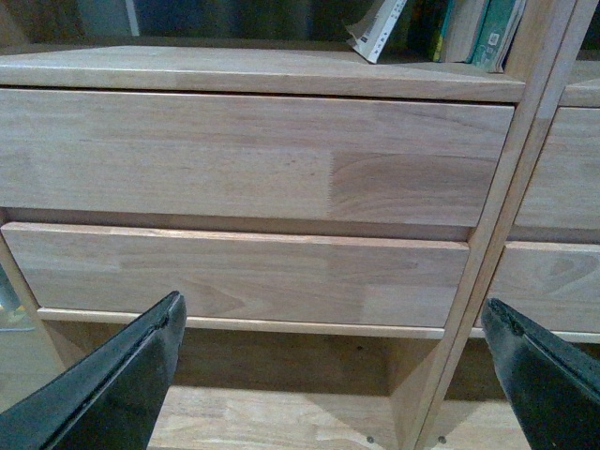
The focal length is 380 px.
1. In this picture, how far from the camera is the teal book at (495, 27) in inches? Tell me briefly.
About 14.5 in.
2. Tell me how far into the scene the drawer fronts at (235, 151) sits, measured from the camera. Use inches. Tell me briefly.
The camera is 14.8 in from the drawer fronts at (235, 151).
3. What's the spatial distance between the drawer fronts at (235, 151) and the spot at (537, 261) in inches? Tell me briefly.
Roughly 14.5 in in a straight line.
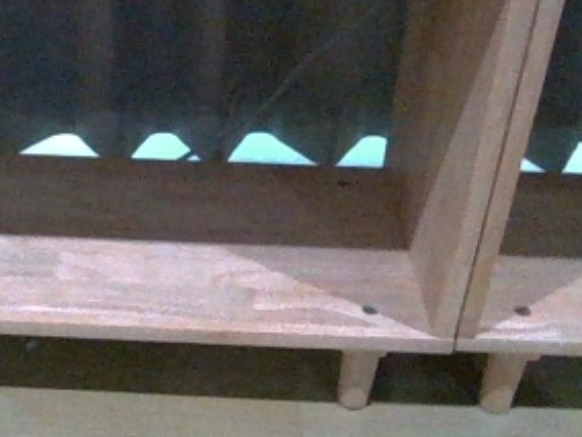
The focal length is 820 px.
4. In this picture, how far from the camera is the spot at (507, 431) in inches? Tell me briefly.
About 31.1 in.
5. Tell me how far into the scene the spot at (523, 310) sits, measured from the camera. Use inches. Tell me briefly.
The camera is 30.1 in from the spot at (523, 310).
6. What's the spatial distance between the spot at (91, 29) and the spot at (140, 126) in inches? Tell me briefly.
Roughly 4.9 in in a straight line.
